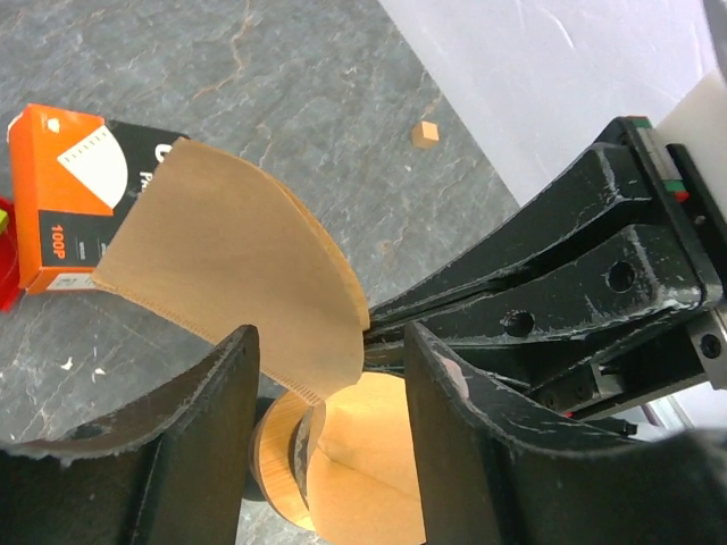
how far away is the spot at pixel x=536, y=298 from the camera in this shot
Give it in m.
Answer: around 0.149 m
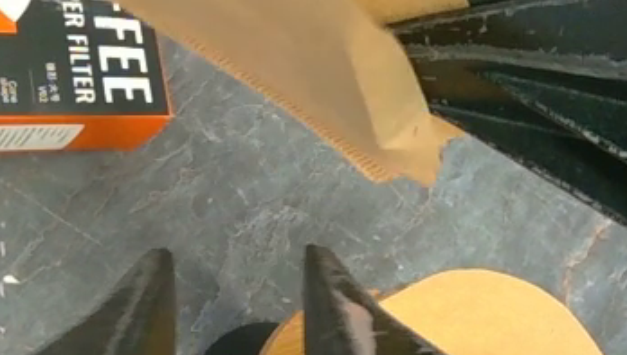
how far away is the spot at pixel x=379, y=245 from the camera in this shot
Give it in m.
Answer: around 0.499 m
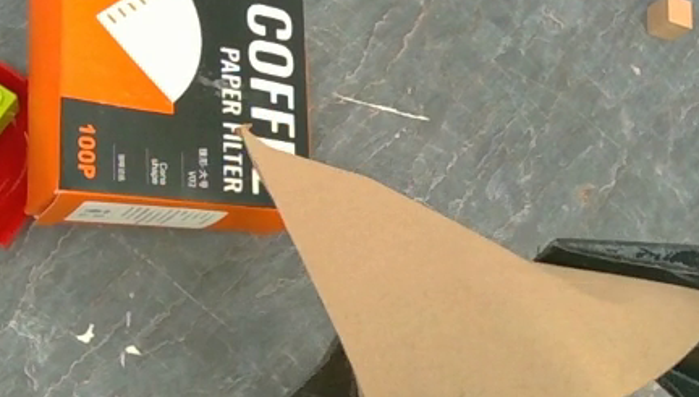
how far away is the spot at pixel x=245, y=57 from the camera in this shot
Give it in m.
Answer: around 0.381 m
